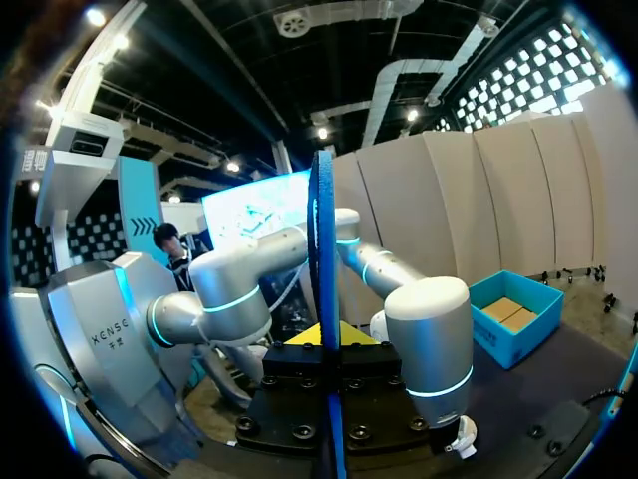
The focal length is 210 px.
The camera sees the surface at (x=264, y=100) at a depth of 427.0 cm.
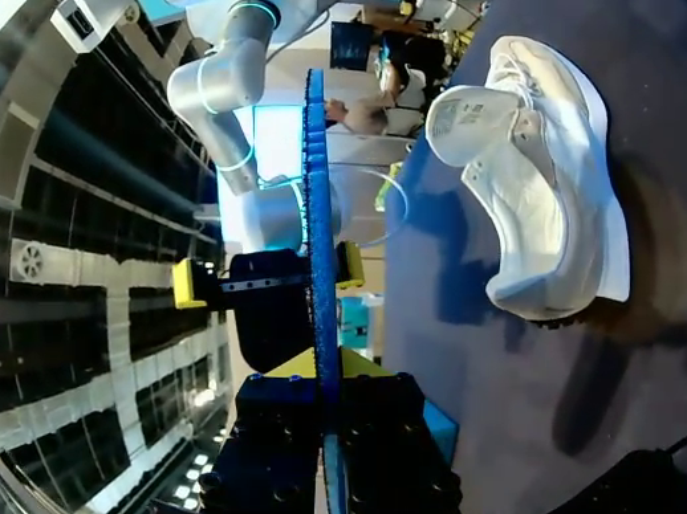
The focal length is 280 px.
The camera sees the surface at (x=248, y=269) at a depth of 23.6 cm.
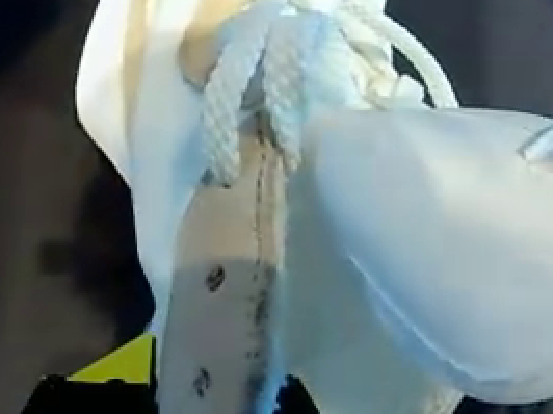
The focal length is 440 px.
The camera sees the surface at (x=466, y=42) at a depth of 23.4 cm.
